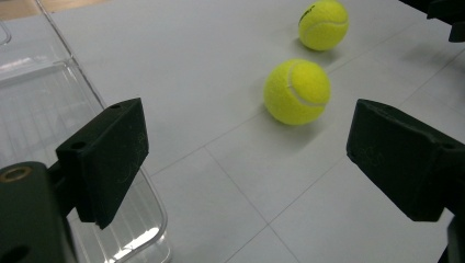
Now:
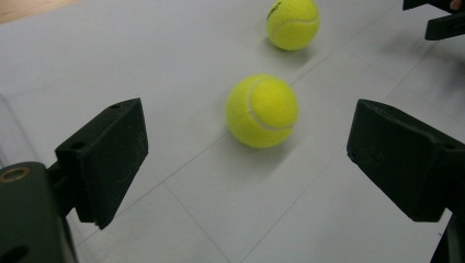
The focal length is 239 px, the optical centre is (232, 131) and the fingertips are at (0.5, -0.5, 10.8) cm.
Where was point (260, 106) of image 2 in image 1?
[299, 82]
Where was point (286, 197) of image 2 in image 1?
[315, 171]
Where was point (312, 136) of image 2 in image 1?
[338, 123]
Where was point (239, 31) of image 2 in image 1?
[272, 31]
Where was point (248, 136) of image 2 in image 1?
[285, 109]
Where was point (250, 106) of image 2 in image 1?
[290, 82]
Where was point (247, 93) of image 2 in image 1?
[287, 71]
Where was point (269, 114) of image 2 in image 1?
[306, 89]
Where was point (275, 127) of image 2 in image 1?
[311, 103]
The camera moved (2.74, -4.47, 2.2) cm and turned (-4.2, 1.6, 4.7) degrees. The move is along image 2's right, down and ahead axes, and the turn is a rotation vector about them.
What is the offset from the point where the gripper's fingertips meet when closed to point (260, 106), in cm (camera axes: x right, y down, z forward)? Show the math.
Same point in image 1: (299, 82)
Lens distortion: small
Without the rotation = (299, 82) rotated by (4.2, -1.6, -4.7) degrees = (288, 59)
Disparity in y = 59 - 106 = -47 px
Pixels from centre = 59 - 131 = -72 px
Depth = (focal length * move down - pixels from centre * move ahead) / disparity = (239 * (-4.47) - (-72) * 2.2) / (-47) = (-1068.33 - (-158.4)) / (-47) = -909.93 / (-47) = 19.4 cm
Right of the camera = (x - centre x) * depth / focal length = (260 - 232) * 19.4 / 239 = 2.3 cm
Down from the camera = (y - centre y) * depth / focal length = (106 - 131) * 19.4 / 239 = -2.0 cm
From the fingertips = (right, down, depth) - fingertips = (2.3, -2.0, 19.4) - (0.5, -0.5, 10.8) = (1.8, -1.5, 8.6) cm
Between the fingers? no
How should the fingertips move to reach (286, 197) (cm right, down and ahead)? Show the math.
Same point in image 1: (315, 171)
Lens distortion: small
Without the rotation = (315, 171) rotated by (4.2, -1.6, -4.7) degrees = (309, 146)
Disparity in y = 146 - 197 = -51 px
Pixels from centre = 146 - 131 = 15 px
Depth = (focal length * move down - pixels from centre * move ahead) / disparity = (239 * (-4.47) - 15 * 2.2) / (-51) = (-1068.33 - 33) / (-51) = -1101.33 / (-51) = 21.6 cm
Right of the camera = (x - centre x) * depth / focal length = (286 - 232) * 21.6 / 239 = 4.9 cm
Down from the camera = (y - centre y) * depth / focal length = (197 - 131) * 21.6 / 239 = 6.0 cm
From the fingertips = (right, down, depth) - fingertips = (4.9, 6.0, 21.6) - (0.5, -0.5, 10.8) = (4.4, 6.5, 10.8) cm
Between the fingers? no
